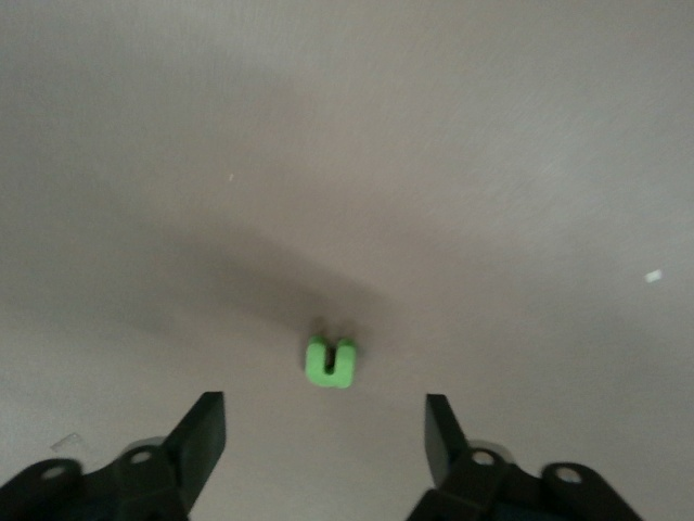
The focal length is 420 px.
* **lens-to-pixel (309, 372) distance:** 20.5 cm
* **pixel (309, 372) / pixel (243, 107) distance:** 12.5 cm
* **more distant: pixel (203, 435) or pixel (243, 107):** pixel (243, 107)
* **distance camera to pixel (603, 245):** 19.3 cm
